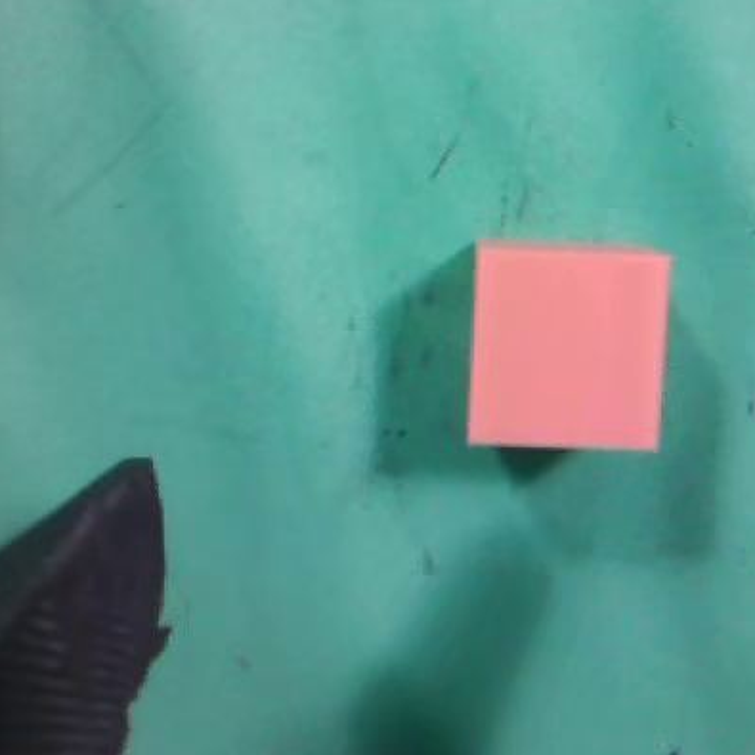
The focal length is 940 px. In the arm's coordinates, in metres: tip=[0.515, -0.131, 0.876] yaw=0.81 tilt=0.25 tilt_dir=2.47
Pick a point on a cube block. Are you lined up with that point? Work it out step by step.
Cube block: pixel (568, 346)
Where the gripper would land: (466, 392)
Gap right in the picture ≈ 0.016 m
Gap up in the picture ≈ 0.007 m
Picture right, in the arm's axes = (cos(yaw), sin(yaw)) = (cos(0.81), sin(0.81)) = (0.689, 0.724)
Picture up, in the arm's axes = (-sin(yaw), cos(yaw)) = (-0.724, 0.689)
Move = gap right * picture right + gap up * picture up = 0.016 * (0.689, 0.724) + 0.007 * (-0.724, 0.689) = (0.006, 0.016) m
New position = tip + move = (0.515, -0.131) + (0.006, 0.016) = (0.521, -0.115) m
Length of the move = sqrt(0.006^2 + 0.016^2) = 0.017 m
Lined up (within 0.02 m)? 0.017 < 0.02, so yes
